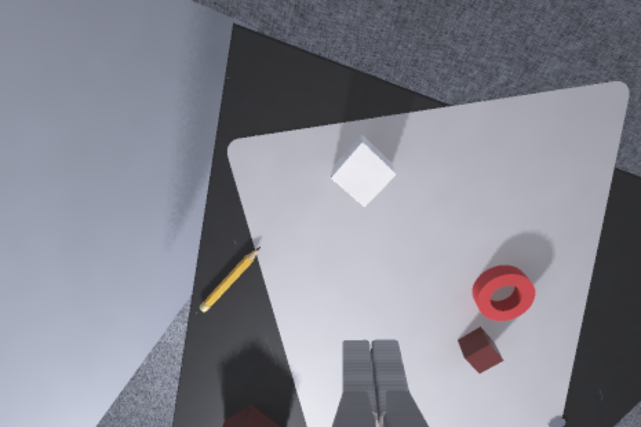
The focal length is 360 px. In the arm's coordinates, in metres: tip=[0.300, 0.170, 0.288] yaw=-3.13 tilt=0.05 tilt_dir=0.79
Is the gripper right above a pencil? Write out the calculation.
Pencil: pixel (229, 280)
Spot straight below the gripper: (360, 187)
Offset right in the picture ≈ -0.135 m
Offset up in the picture ≈ -0.111 m
Picture right, in the arm's axes = (cos(yaw), sin(yaw)) = (cos(-3.13), sin(-3.13)) = (-1.000, -0.012)
Picture up, in the arm's axes = (-sin(yaw), cos(yaw)) = (0.012, -1.000)
Move = offset right × picture right + offset up × picture up = -0.135 × (-1.000, -0.012) + (-0.111) × (0.012, -1.000) = (0.134, 0.113) m
Target = tip + move = (0.300, 0.170) + (0.134, 0.113) = (0.434, 0.283) m
Length of the move = √(0.134² + 0.113²) = 0.175 m
Lined up (within 0.02 m)? 0.175 ≥ 0.02, so no
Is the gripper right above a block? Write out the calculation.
Block: pixel (363, 171)
Spot straight below the gripper: (360, 187)
Offset right in the picture ≈ 0.002 m
Offset up in the picture ≈ 0.014 m
Picture right, in the arm's axes = (cos(yaw), sin(yaw)) = (cos(-3.13), sin(-3.13)) = (-1.000, -0.012)
Picture up, in the arm's axes = (-sin(yaw), cos(yaw)) = (0.012, -1.000)
Move = offset right × picture right + offset up × picture up = 0.002 × (-1.000, -0.012) + 0.014 × (0.012, -1.000) = (-0.002, -0.014) m
Target = tip + move = (0.300, 0.170) + (-0.002, -0.014) = (0.298, 0.156) m
Length of the move = √((-0.002)² + (-0.014)²) = 0.014 m
Lined up (within 0.02 m)? 0.014 < 0.02, so yes
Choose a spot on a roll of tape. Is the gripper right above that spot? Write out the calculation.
Roll of tape: pixel (509, 303)
Spot straight below the gripper: (360, 187)
Offset right in the picture ≈ 0.164 m
Offset up in the picture ≈ -0.134 m
Picture right, in the arm's axes = (cos(yaw), sin(yaw)) = (cos(-3.13), sin(-3.13)) = (-1.000, -0.012)
Picture up, in the arm's axes = (-sin(yaw), cos(yaw)) = (0.012, -1.000)
Move = offset right × picture right + offset up × picture up = 0.164 × (-1.000, -0.012) + (-0.134) × (0.012, -1.000) = (-0.166, 0.132) m
Target = tip + move = (0.300, 0.170) + (-0.166, 0.132) = (0.134, 0.302) m
Length of the move = √((-0.166)² + 0.132²) = 0.212 m
Lined up (within 0.02 m)? 0.212 ≥ 0.02, so no
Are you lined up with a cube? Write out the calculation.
Cube: pixel (480, 350)
Spot straight below the gripper: (360, 187)
Offset right in the picture ≈ 0.136 m
Offset up in the picture ≈ -0.182 m
Picture right, in the arm's axes = (cos(yaw), sin(yaw)) = (cos(-3.13), sin(-3.13)) = (-1.000, -0.012)
Picture up, in the arm's axes = (-sin(yaw), cos(yaw)) = (0.012, -1.000)
Move = offset right × picture right + offset up × picture up = 0.136 × (-1.000, -0.012) + (-0.182) × (0.012, -1.000) = (-0.138, 0.180) m
Target = tip + move = (0.300, 0.170) + (-0.138, 0.180) = (0.162, 0.350) m
Length of the move = √((-0.138)² + 0.180²) = 0.227 m
Lined up (within 0.02 m)? 0.227 ≥ 0.02, so no
